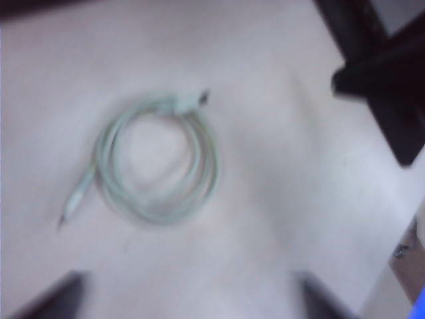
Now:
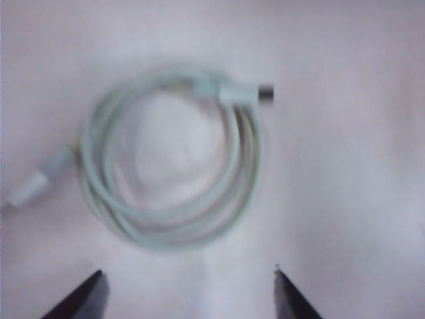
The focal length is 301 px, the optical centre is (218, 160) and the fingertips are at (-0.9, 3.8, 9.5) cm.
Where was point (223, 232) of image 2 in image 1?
[208, 197]
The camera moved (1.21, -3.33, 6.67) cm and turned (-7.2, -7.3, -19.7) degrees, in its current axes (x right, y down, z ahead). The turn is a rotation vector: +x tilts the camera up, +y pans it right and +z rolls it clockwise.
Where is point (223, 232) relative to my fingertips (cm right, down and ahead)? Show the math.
In image 1: (208, 197)
Lens distortion: small
Without the rotation = (208, 197) rotated by (7.2, 7.3, 19.7) degrees = (240, 161)
Shift in y = 161 - 232 = -71 px
Pixels from centre = 161 - 160 = 1 px
Depth = (focal length × move down - pixels from centre × move ahead) / shift = (301 × (-3.33) - 1 × 6.67) / (-71) = (-1002.33 - 6.67) / (-71) = -1009 / (-71) = 14.2 cm
Right of the camera = (x - centre x) × depth / focal length = (223 - 218) × 14.2 / 301 = 0.2 cm
Down from the camera = (y - centre y) × depth / focal length = (232 - 160) × 14.2 / 301 = 3.4 cm
From the fingertips = (right, down, depth) - fingertips = (0.2, 3.4, 14.2) - (-0.9, 3.8, 9.5) = (1.1, -0.4, 4.7) cm
Between the fingers? no
